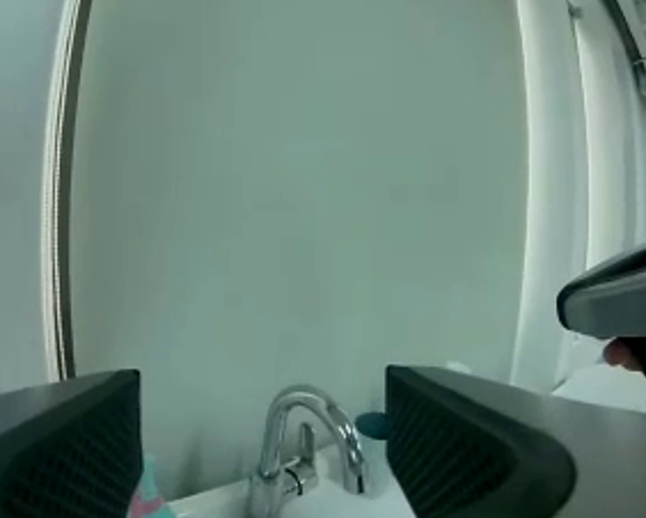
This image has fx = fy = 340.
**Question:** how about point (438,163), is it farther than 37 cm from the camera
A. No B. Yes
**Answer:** B

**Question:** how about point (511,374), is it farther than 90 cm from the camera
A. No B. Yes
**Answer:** B

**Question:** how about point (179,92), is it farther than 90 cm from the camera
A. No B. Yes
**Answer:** A

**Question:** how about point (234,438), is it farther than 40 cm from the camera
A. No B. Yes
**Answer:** B

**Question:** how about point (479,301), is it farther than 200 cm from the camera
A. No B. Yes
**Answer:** A

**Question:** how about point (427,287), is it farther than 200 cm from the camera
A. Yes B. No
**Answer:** B

